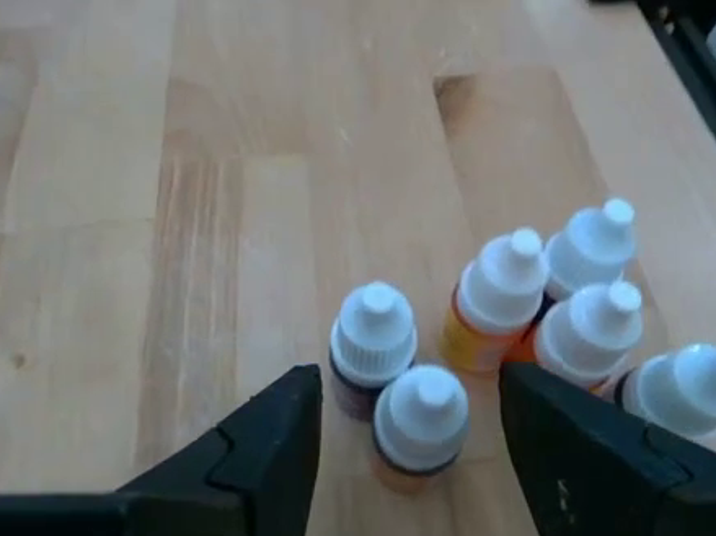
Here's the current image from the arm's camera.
Query: Jaw opening for the white cap near (x=421, y=422)?
Result: about 1.7 centimeters
Query: depth from camera for the white cap near (x=421, y=422)
Result: about 9.0 centimeters
